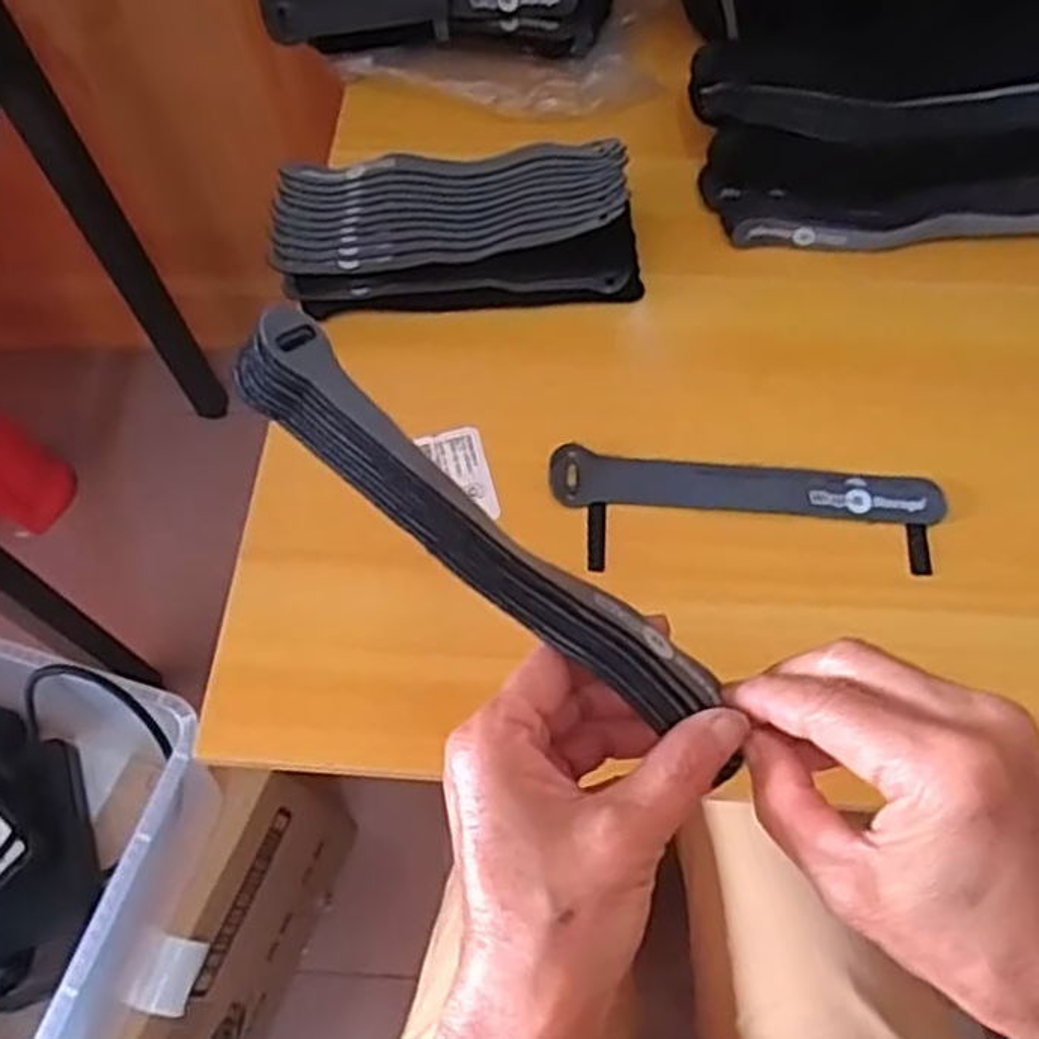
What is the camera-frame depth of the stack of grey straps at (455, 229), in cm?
54.0
